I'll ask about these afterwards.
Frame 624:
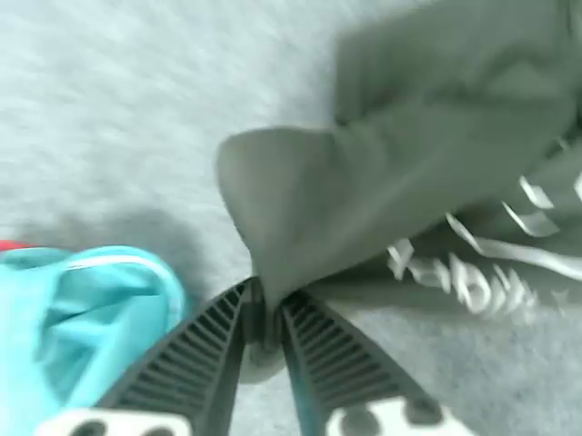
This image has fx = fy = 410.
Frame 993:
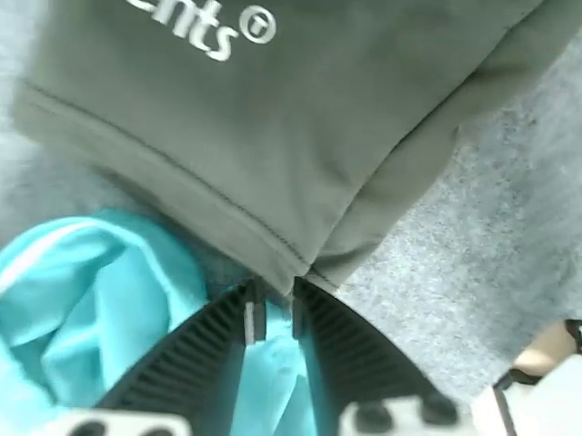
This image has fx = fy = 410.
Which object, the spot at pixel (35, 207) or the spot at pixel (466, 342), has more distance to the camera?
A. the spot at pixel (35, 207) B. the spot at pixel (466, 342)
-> B
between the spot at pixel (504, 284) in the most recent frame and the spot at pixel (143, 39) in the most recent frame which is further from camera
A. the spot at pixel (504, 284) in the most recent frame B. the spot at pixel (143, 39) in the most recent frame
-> A
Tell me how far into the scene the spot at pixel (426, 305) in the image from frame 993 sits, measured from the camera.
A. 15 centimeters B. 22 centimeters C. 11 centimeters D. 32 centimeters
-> B
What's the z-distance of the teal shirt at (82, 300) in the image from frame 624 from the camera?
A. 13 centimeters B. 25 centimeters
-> B
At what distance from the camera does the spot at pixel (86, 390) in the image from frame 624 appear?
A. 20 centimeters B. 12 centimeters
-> A
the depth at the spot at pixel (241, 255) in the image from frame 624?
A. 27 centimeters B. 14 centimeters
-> A
